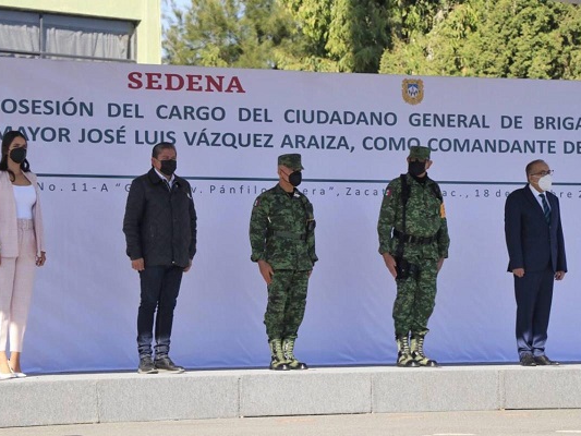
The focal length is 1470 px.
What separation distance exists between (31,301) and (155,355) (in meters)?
1.04

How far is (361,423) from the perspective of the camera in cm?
999

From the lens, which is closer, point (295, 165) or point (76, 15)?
point (295, 165)

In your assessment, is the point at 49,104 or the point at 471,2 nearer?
the point at 49,104

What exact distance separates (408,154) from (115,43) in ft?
34.8

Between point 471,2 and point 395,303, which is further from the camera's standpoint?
point 471,2

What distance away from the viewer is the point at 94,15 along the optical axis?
840 inches

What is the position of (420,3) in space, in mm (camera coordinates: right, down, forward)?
(2992, -4940, 33857)

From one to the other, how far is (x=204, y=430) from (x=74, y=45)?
483 inches

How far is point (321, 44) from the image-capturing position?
34.8 m

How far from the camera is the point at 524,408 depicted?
35.8ft

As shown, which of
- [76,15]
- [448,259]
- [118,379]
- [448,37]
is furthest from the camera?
[448,37]

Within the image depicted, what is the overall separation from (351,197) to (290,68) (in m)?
25.9

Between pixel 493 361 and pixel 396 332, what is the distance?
115 cm

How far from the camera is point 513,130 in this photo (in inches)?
475

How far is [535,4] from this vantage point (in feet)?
99.2

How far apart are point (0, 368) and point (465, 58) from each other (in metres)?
21.8

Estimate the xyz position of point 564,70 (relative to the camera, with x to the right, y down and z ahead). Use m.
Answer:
(5.67, -3.06, 30.40)

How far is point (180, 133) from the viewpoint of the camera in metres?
11.2

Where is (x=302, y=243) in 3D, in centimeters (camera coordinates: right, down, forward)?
(9, 19, 1090)

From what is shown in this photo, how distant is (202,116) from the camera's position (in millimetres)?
11301

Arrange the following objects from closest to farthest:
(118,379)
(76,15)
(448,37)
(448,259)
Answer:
(118,379) < (448,259) < (76,15) < (448,37)

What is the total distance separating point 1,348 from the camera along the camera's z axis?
10.4 meters
